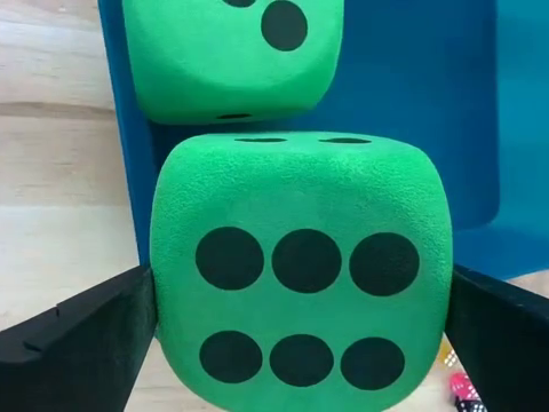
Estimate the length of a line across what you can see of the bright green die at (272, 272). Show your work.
True size ≈ 7.4 cm
Opposite edges: (154, 272), (451, 272)
Size in pixels = 451 − 154 = 297 px
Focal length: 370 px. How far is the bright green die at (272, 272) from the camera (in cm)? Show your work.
Depth = focal length × true size / size in pixels = 370 × 7.4 / 297 = 9.2 cm
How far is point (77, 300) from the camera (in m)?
0.078
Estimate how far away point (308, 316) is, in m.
0.094
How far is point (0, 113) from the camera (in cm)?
17.8
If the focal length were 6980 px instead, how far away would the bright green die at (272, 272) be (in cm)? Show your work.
Depth = focal length × true size / size in pixels = 6980 × 7.4 / 297 = 173.9 cm
